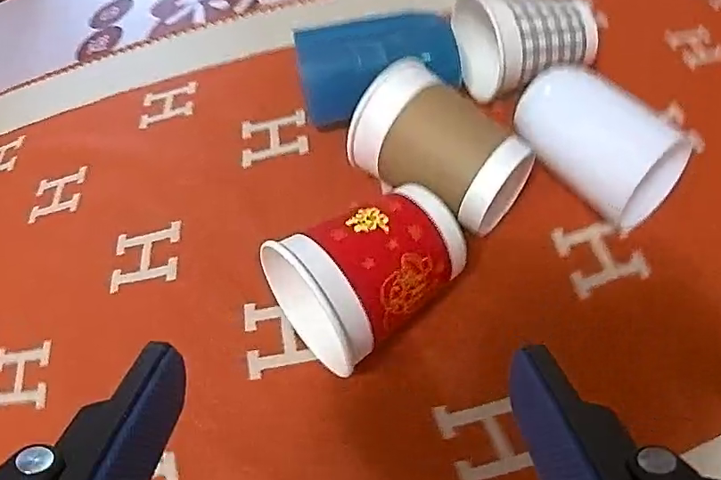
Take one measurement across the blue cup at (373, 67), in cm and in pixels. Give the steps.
Real size ≈ 10.7 cm
Edge pixels: (300, 81), (458, 52)
Apparent size = √((458 - 300)² + (81 - 52)²) = 161 px
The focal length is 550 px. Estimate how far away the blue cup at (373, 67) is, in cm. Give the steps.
Depth = focal length × real size / apparent size = 550 × 10.7 / 161 = 36.6 cm
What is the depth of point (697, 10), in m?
0.434
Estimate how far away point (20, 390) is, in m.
0.289
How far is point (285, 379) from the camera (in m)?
0.277
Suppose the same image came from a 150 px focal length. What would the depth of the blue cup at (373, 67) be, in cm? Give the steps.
Depth = focal length × real size / apparent size = 150 × 10.7 / 161 = 10.0 cm
